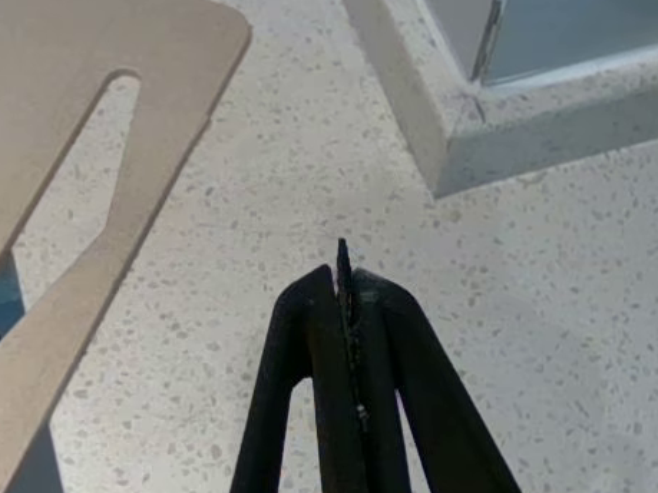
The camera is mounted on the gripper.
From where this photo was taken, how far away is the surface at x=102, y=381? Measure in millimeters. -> Close to 337 millimeters.
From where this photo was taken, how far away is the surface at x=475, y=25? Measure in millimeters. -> Close to 337 millimeters.
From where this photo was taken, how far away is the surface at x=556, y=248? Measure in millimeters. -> Close to 379 millimeters.
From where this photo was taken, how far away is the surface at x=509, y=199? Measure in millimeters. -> Close to 390 millimeters.
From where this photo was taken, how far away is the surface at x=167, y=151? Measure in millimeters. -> Close to 389 millimeters.
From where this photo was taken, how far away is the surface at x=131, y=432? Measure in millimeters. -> Close to 328 millimeters.
